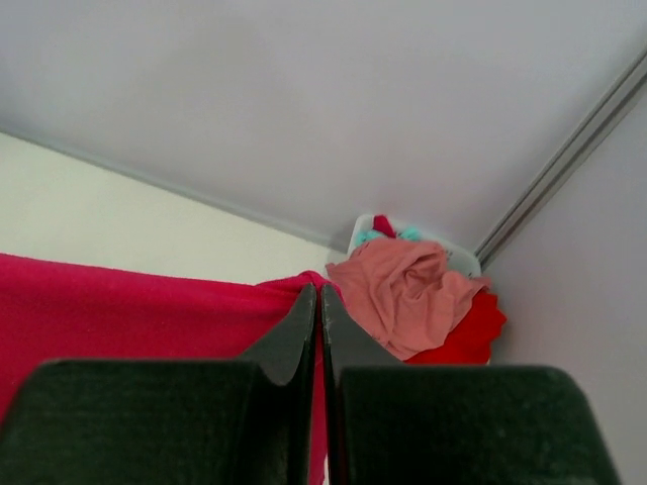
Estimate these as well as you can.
> Point [304, 238] closer than point [199, 366]?
no
> Point [541, 128] closer than point [129, 144]?
yes
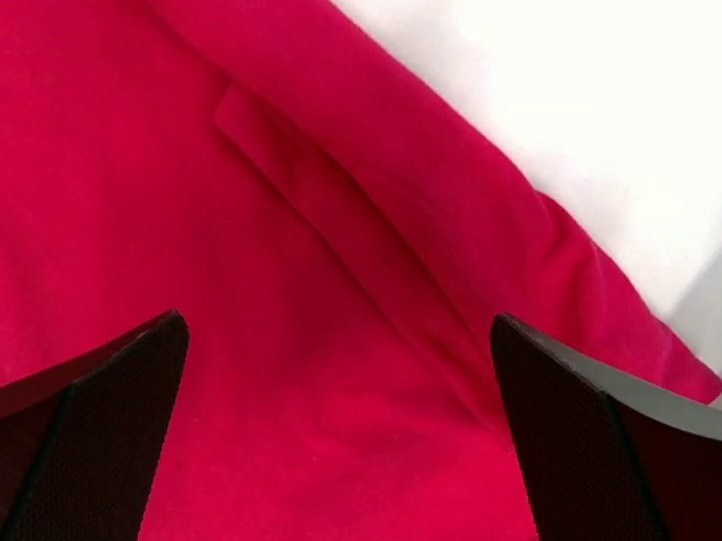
> Point [635, 8] closer than point [25, 131]?
no
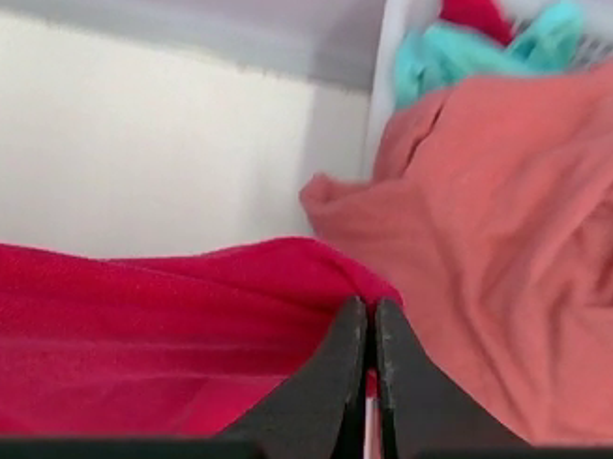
> Point [589, 15] closer than point [426, 178]?
no
